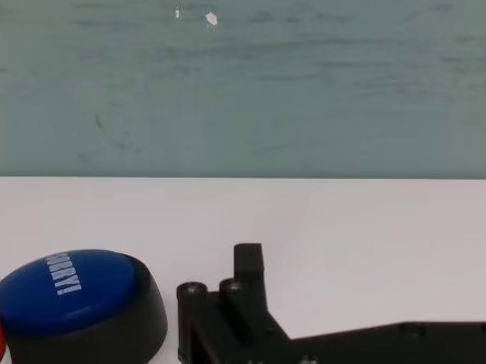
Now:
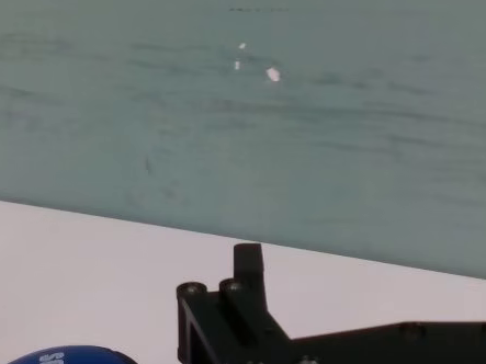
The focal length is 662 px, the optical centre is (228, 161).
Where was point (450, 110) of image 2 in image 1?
[369, 33]
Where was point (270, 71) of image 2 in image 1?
[208, 16]
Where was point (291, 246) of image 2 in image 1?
[241, 178]
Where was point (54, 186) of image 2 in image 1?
[5, 155]
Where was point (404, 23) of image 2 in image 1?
out of view
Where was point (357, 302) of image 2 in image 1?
[308, 208]
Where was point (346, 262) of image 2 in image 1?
[292, 183]
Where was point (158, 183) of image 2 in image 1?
[110, 137]
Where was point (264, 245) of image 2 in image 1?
[217, 179]
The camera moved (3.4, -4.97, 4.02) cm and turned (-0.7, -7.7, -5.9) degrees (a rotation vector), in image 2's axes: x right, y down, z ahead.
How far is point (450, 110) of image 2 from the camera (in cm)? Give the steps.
In image 1: (369, 33)
Lens distortion: small
Without the rotation = (369, 33) rotated by (0.7, 7.7, 5.9) degrees = (479, 40)
Parallax in y = 40 - 110 = -70 px
Pixels from centre = 40 - 161 = -121 px
Depth = (focal length · move down - pixels from centre · move ahead) / parallax = (662 · (-4.97) - (-121) · 4.02) / (-70) = (-3290.14 - (-486.42)) / (-70) = -2803.72 / (-70) = 40.1 cm
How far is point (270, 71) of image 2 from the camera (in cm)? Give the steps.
In image 1: (208, 16)
Lens distortion: small
Without the rotation = (208, 16) rotated by (0.7, 7.7, 5.9) degrees = (313, 10)
Parallax in y = 10 - 71 = -61 px
Pixels from centre = 10 - 161 = -151 px
Depth = (focal length · move down - pixels from centre · move ahead) / parallax = (662 · (-4.97) - (-151) · 4.02) / (-61) = (-3290.14 - (-607.02)) / (-61) = -2683.12 / (-61) = 44.0 cm
